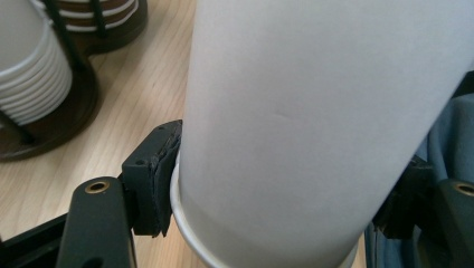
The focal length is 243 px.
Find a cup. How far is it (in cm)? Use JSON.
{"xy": [313, 122], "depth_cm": 4.8}
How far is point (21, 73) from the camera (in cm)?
13.0
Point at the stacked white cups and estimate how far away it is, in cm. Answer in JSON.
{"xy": [31, 67], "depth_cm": 13.3}
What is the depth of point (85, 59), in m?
0.187
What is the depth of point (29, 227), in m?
0.145
